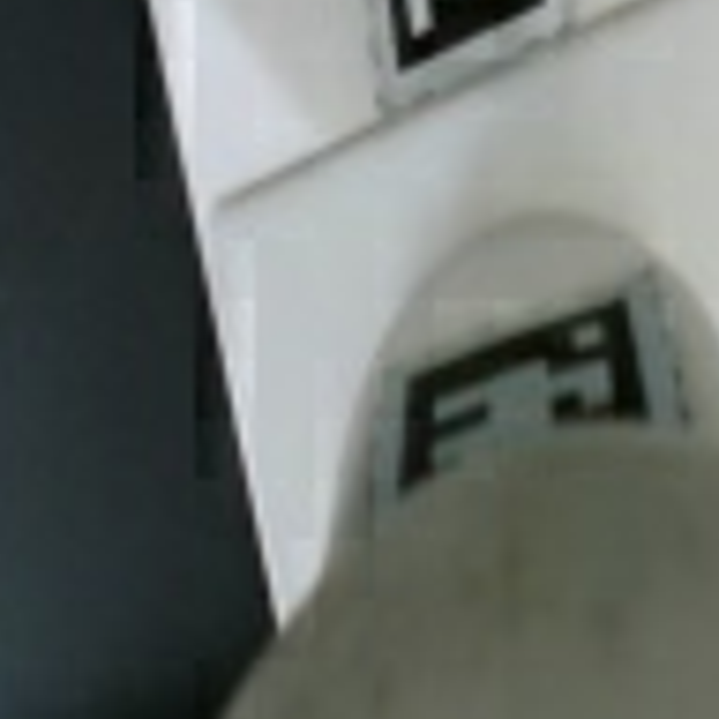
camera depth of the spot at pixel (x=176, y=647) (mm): 197
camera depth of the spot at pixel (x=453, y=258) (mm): 118
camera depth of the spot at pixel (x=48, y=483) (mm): 192
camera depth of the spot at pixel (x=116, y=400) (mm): 190
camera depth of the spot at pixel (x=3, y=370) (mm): 189
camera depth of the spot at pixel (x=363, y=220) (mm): 119
